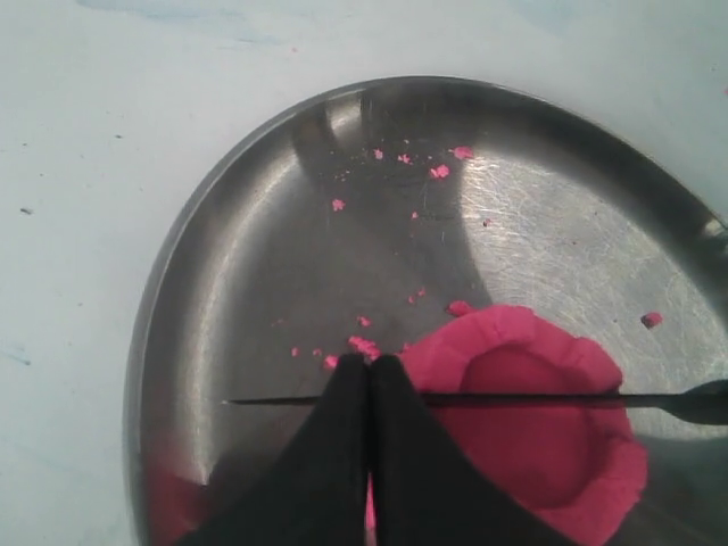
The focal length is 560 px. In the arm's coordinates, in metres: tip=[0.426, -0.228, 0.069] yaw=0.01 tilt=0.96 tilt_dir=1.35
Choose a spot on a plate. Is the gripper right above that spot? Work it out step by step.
Plate: at (324, 224)
Where the gripper would land: (311, 449)
Error right in the image ~ 0.001 m
Error up in the image ~ 0.077 m
Image right, in the arm's axes = (cos(yaw), sin(yaw)) = (cos(0.01), sin(0.01)) = (1.000, 0.010)
Image up, in the arm's axes = (-sin(yaw), cos(yaw)) = (-0.010, 1.000)
Move = error right * image right + error up * image up = 0.001 * (1.000, 0.010) + 0.077 * (-0.010, 1.000) = (0.000, 0.077) m
Target = tip + move = (0.426, -0.228) + (0.000, 0.077) = (0.426, -0.151) m
Distance to move = sqrt(0.000**2 + 0.077**2) = 0.077 m
Lined up (within 0.02 m)? 0.077 >= 0.02, so no
